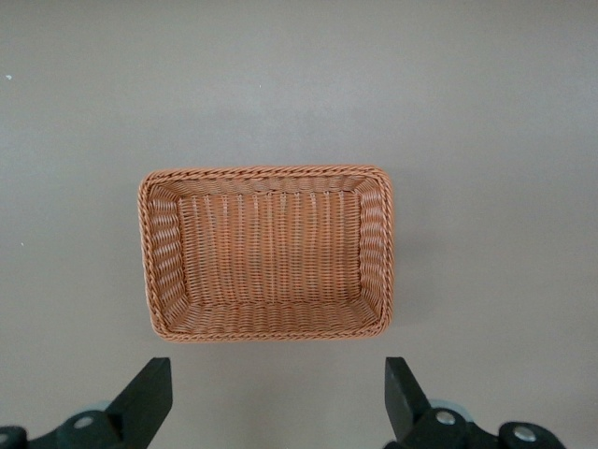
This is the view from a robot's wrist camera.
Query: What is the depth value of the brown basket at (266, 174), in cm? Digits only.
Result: 47.8
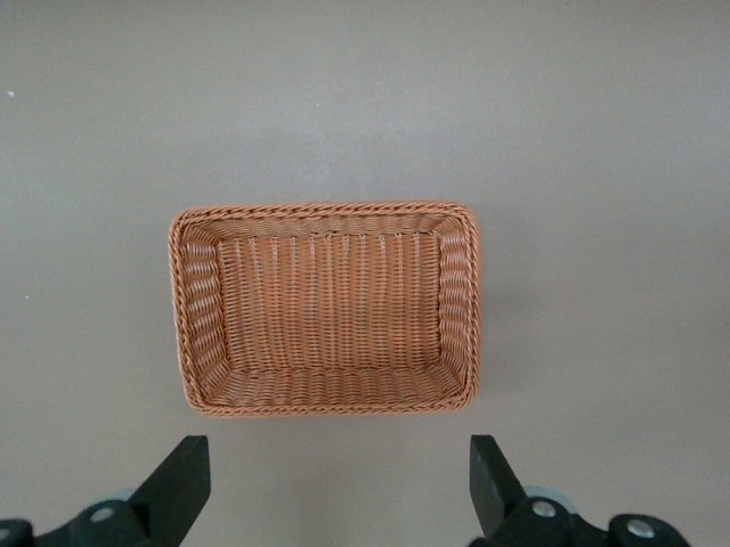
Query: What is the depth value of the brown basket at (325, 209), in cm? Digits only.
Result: 47.9
